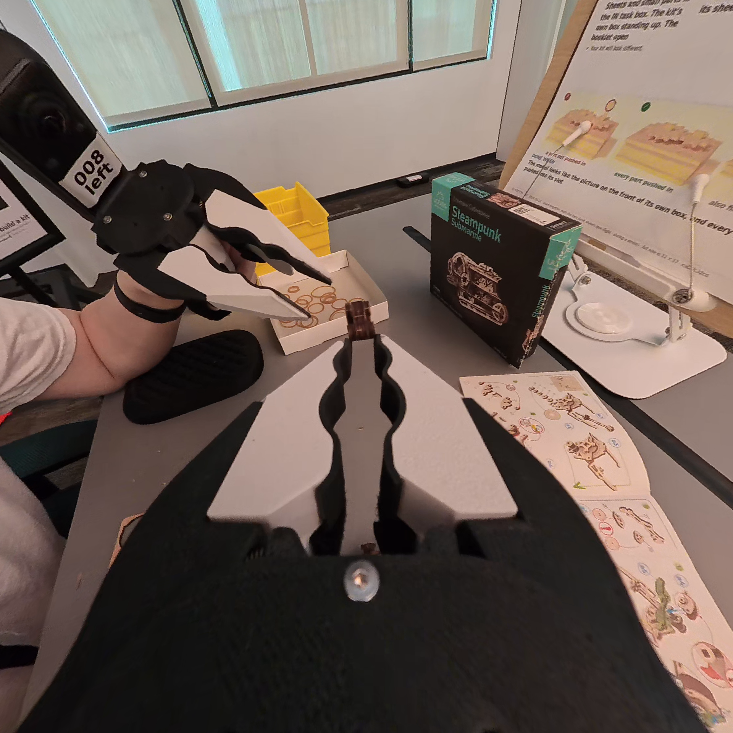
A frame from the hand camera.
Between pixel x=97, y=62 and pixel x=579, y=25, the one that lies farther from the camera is pixel x=97, y=62.
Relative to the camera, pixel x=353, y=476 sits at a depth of 32 centimetres.
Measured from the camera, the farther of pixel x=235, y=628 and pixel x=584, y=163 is pixel x=584, y=163.
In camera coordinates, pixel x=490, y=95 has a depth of 275 centimetres.
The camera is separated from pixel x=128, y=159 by 215 centimetres.
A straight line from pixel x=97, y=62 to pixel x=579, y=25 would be 288 centimetres long.
